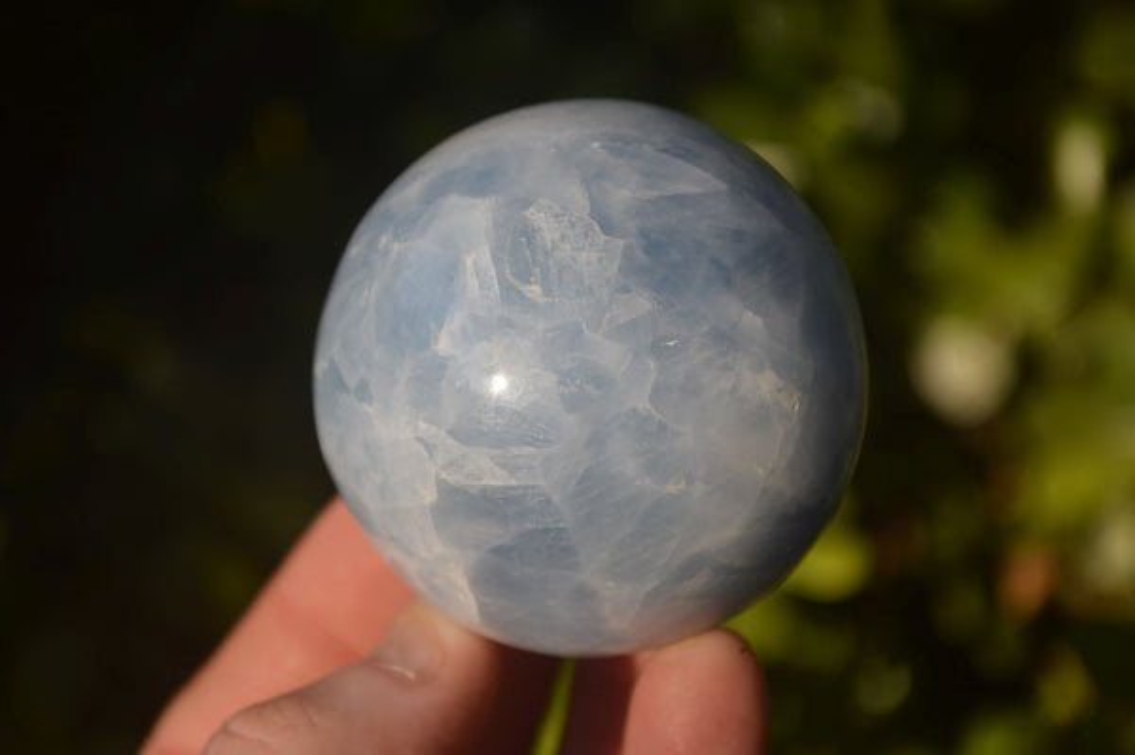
(1) 10 centimetres: is the blue calcite sphere located at 591,377 wider than that? Return a boolean.
Solution: False
(2) Range to the blue calcite sphere located at 591,377? No need to be exact. Don't use digits.
Solution: Nineteen centimetres.
